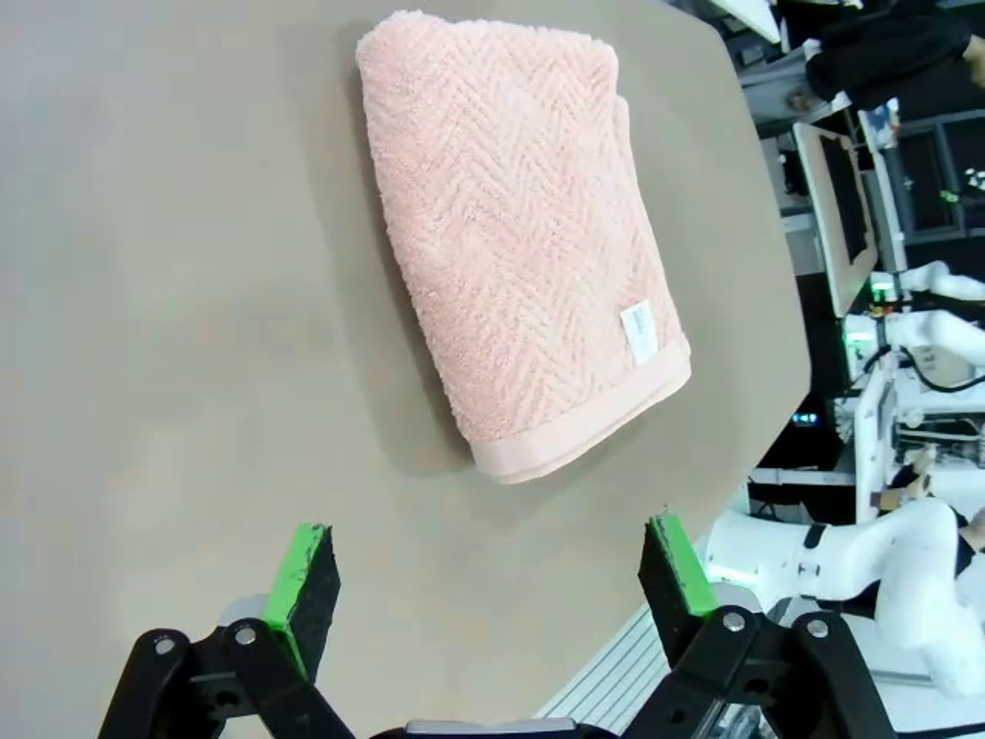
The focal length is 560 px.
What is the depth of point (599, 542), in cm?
41.0
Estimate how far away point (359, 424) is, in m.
0.282
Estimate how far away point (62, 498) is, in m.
0.180
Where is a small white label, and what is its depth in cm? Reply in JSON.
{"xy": [637, 319], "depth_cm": 35.2}
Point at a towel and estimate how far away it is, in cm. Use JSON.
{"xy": [497, 122], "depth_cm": 28.4}
